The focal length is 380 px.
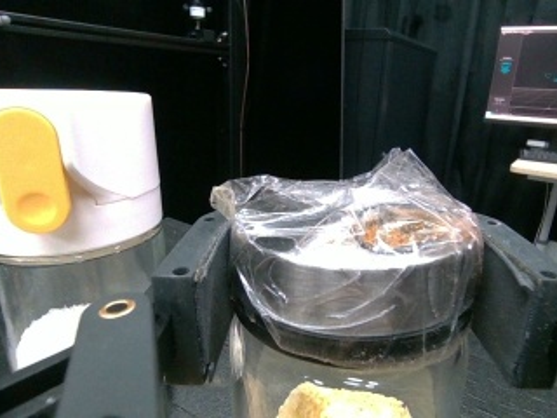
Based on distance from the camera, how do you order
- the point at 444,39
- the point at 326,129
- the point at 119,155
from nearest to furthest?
the point at 119,155 → the point at 326,129 → the point at 444,39

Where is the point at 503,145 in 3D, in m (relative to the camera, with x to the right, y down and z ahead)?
(1.049, -0.296, 1.665)

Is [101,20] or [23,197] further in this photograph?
[101,20]

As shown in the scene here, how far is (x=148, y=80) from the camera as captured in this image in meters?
1.189

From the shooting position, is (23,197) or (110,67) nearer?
(23,197)

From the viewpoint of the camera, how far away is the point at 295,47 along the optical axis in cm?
130.5

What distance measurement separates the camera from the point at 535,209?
5.335 feet

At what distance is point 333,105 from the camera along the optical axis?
130.9 centimetres

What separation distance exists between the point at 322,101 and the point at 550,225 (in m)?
1.005

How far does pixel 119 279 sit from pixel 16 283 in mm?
30

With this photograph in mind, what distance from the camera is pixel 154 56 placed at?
1.178 metres

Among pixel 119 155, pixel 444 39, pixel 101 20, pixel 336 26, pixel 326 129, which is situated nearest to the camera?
pixel 119 155

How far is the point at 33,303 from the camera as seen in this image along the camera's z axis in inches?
5.17

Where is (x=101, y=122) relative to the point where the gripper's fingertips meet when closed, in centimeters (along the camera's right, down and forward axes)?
(-7.1, -3.2, 0.6)

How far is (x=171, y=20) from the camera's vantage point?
1.209 metres

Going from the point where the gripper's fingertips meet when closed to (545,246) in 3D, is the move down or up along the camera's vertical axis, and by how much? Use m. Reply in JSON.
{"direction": "down", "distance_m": 0.147}

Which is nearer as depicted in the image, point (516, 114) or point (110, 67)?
point (110, 67)

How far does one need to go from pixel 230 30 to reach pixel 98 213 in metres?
1.302

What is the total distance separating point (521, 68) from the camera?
1357mm

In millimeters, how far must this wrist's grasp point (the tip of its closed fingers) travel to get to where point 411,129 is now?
1705

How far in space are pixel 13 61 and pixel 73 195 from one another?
3.404 feet

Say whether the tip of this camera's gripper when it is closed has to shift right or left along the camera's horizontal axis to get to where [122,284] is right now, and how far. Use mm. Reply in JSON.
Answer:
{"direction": "left", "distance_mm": 73}

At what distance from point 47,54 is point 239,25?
0.586 meters

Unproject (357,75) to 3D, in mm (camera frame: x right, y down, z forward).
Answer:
(289, -483, 1348)

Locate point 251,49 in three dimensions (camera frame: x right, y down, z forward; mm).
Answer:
(-93, -571, 1366)

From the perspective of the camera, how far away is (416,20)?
180.8cm

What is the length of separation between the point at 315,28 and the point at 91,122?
1297mm
